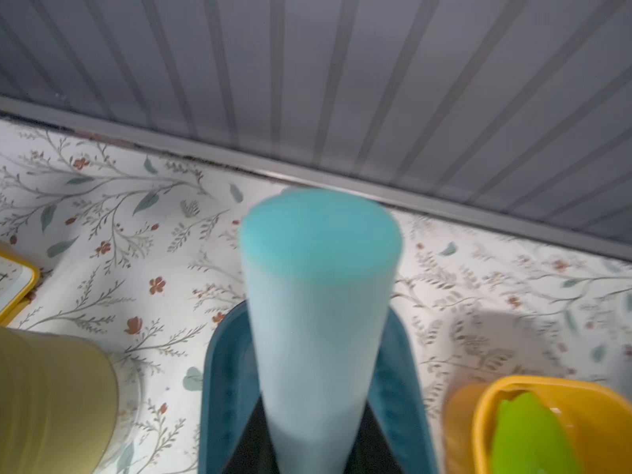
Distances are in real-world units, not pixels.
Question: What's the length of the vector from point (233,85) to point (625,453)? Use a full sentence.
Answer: The vector from point (233,85) to point (625,453) has a length of 0.483 m.

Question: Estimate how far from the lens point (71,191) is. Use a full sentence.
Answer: The camera is separated from point (71,191) by 0.290 m.

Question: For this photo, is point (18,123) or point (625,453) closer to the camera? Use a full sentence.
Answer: In this photo, of point (18,123) and point (625,453), the one closer to the camera is point (625,453).

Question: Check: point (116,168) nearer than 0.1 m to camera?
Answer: No

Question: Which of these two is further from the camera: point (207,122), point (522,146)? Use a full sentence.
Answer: Given point (207,122) and point (522,146), the farther one from the lens is point (207,122).

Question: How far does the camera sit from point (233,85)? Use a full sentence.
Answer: The estimated depth of point (233,85) from the camera is 0.280 m.

